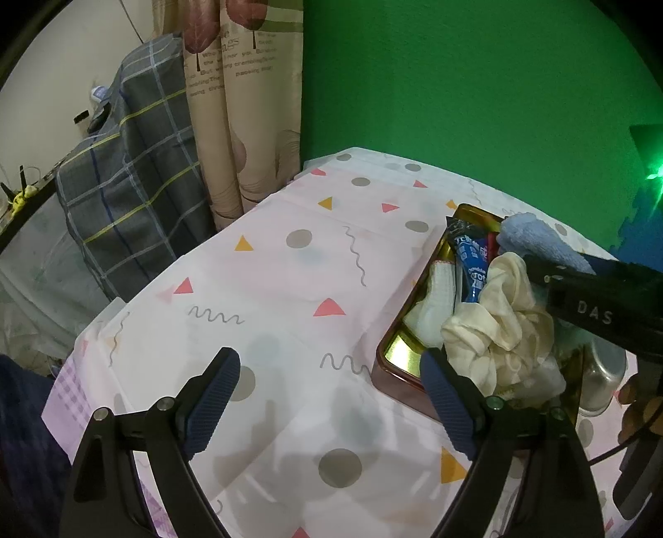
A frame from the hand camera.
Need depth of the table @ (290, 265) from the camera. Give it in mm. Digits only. 281
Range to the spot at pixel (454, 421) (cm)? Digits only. 7.3
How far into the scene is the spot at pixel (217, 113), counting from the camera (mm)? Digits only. 328
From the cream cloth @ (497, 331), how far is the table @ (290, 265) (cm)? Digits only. 21.7
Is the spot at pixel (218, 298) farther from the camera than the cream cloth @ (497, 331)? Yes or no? yes
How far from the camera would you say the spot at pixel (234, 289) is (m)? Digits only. 0.262
